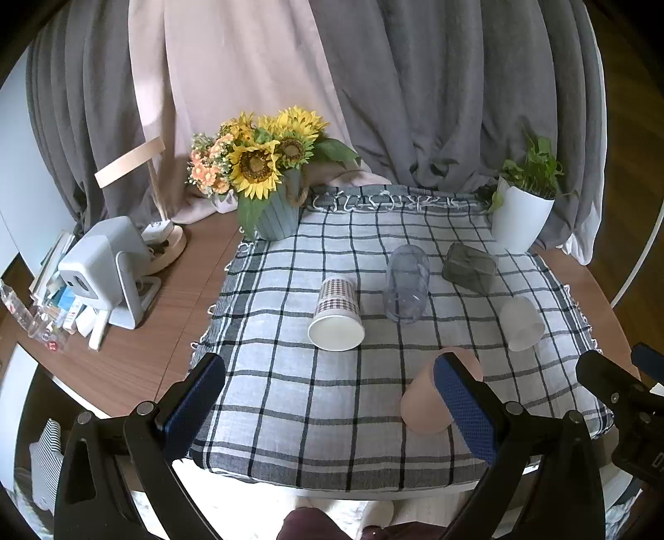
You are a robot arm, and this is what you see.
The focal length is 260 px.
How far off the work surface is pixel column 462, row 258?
5.0 centimeters
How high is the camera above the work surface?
31.5 centimeters
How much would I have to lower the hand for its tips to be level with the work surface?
19.9 centimeters
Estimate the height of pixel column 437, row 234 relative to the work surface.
0.0 centimeters
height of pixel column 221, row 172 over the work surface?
20.2 centimeters
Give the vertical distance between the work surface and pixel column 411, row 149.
15.4 centimeters
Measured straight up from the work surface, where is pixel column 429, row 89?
30.8 centimeters
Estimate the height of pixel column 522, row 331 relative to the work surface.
5.0 centimeters
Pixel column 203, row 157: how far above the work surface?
23.0 centimeters
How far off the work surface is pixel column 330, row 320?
6.1 centimeters
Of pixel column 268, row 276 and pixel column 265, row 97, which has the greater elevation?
pixel column 265, row 97
